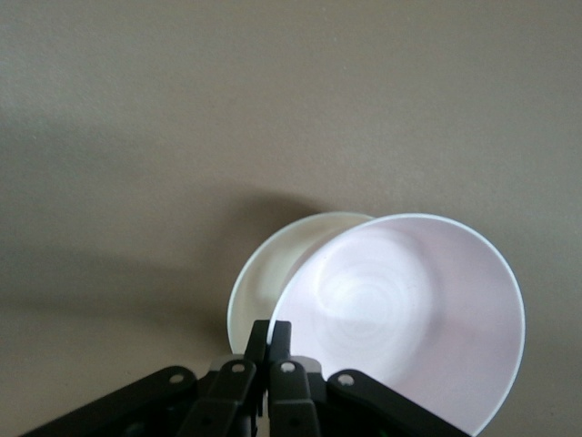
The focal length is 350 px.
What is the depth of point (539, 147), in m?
0.25
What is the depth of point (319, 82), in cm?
21.3
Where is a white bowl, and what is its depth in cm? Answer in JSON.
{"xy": [264, 278], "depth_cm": 21.9}
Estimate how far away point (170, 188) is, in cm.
20.7
